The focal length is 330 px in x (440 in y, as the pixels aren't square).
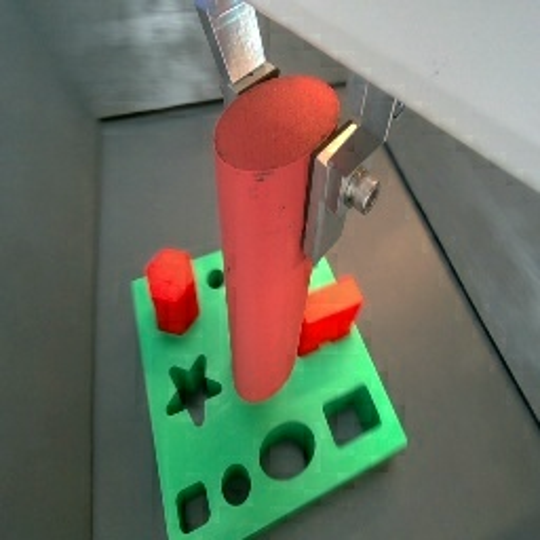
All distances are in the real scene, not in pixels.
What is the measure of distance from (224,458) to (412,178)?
0.447 m

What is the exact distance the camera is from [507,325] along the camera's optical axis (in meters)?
0.420

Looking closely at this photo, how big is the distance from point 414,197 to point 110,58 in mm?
550

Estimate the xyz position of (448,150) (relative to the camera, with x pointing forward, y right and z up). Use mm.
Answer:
(517, 291, 144)

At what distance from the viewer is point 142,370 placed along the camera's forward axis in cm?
38.9

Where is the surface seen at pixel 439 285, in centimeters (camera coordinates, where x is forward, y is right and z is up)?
(46.7, 25.1, -1.4)

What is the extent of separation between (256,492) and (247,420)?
0.049 m

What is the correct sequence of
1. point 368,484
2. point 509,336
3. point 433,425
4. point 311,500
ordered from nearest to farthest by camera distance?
point 311,500, point 368,484, point 433,425, point 509,336

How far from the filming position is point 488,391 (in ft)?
1.317

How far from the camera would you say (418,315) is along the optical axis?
44.5 cm

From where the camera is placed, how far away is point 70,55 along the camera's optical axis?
1.817 feet

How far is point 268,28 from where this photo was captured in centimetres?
62.5

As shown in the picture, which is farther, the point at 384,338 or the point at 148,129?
the point at 148,129

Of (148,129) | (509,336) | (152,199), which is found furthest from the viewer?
(148,129)

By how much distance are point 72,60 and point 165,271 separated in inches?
16.42

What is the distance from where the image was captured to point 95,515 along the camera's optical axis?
0.321 meters

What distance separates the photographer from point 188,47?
59.8 cm

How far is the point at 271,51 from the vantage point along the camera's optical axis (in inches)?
24.97

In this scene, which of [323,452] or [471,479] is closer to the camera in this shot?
[323,452]

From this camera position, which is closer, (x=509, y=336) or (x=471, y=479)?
(x=471, y=479)

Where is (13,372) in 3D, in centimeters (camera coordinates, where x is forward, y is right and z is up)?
(31.3, -24.0, -7.2)

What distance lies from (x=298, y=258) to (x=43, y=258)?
0.362 metres

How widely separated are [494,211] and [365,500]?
0.344m
